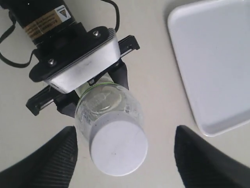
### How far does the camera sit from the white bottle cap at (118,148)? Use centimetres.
12.4 centimetres

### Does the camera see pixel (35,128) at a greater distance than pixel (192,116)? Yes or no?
No

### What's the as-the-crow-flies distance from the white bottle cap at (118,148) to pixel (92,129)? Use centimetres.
2.1 centimetres

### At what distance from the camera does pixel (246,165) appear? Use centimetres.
39.3 centimetres

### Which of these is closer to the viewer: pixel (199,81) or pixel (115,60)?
Pixel (115,60)

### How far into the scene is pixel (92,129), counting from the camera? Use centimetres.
13.0 centimetres

